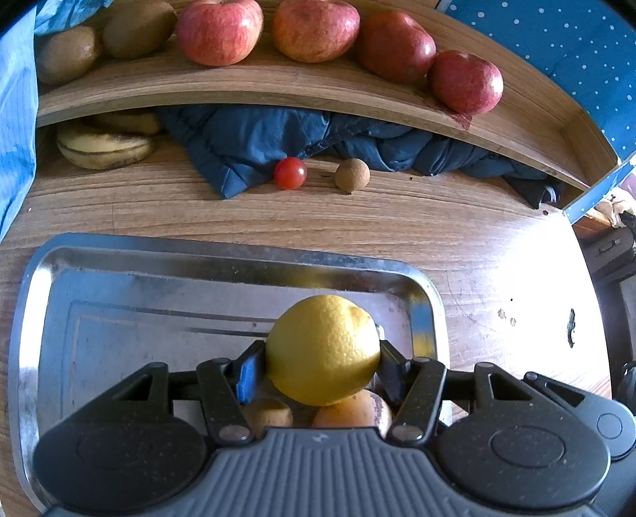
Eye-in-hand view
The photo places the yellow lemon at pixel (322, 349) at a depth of 119 mm.
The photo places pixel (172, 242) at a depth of 164 mm.
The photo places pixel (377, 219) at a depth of 228 mm.
